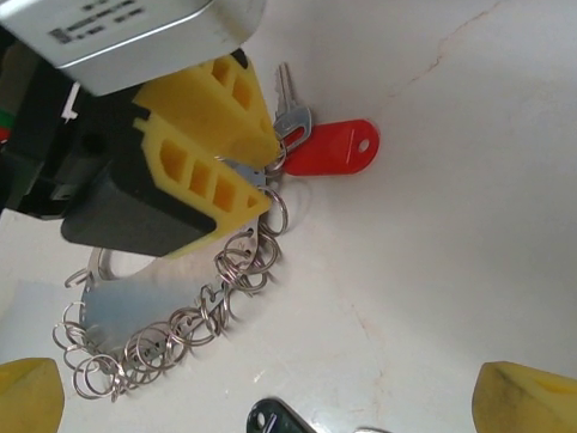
how wide the red tag at column 339, row 147 is, in centimetres?

about 2.2 cm

